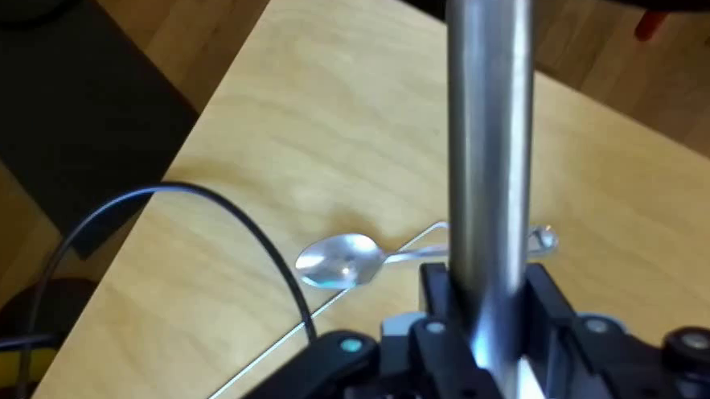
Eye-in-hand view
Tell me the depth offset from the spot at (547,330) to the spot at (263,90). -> 343 mm
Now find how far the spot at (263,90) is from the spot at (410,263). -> 180 mm
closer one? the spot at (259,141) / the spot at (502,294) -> The spot at (502,294)
